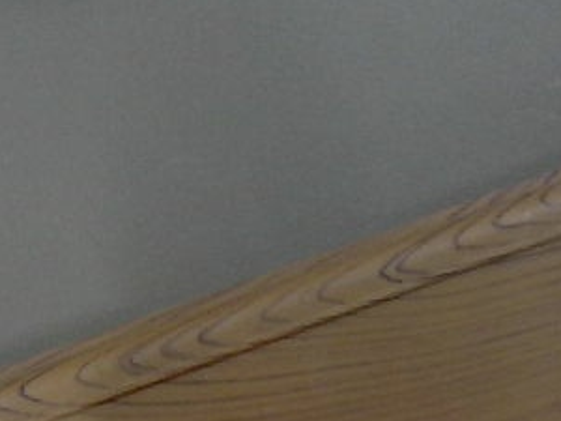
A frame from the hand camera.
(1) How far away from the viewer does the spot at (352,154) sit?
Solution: The spot at (352,154) has a depth from the camera of 20.8 cm.
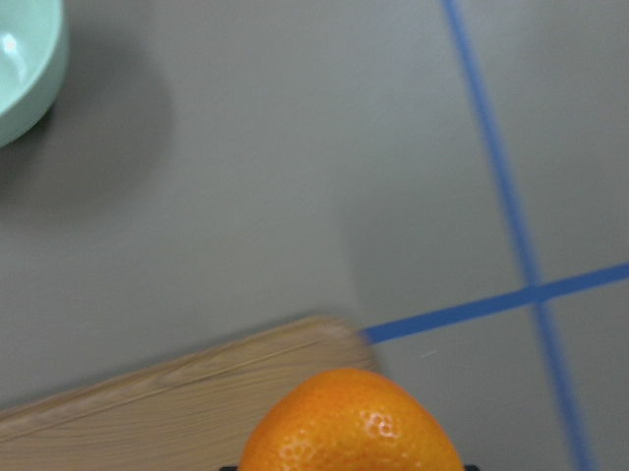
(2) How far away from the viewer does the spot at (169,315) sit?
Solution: The spot at (169,315) has a depth from the camera of 25.7 cm.
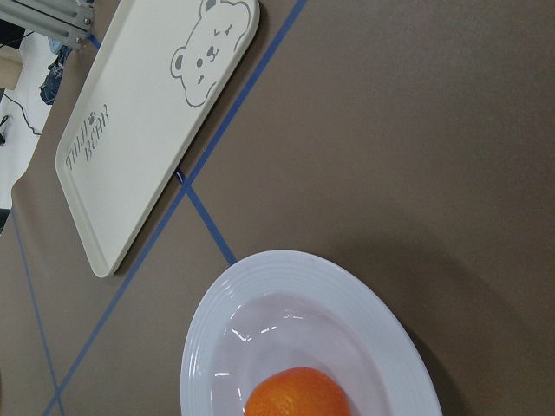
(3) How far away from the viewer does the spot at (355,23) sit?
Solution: The spot at (355,23) has a depth from the camera of 30.5 cm.
